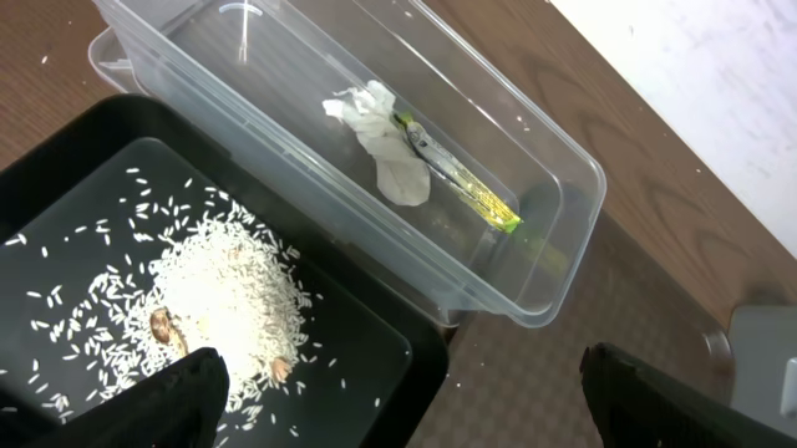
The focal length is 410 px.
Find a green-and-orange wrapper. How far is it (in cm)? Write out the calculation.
Position in the image: (461, 187)
Edges: (401, 126), (514, 229)
Apparent size = sqrt((514 - 401)^2 + (229 - 126)^2) = 153 px
True size ≈ 12.0 cm
Distance from the camera = focal length * true size / apparent size = 410 * 12.0 / 153 = 32.2 cm
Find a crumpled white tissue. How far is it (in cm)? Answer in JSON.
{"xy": [387, 142], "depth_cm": 29.7}
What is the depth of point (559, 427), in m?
0.345
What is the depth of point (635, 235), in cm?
43.4
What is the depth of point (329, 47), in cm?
34.0
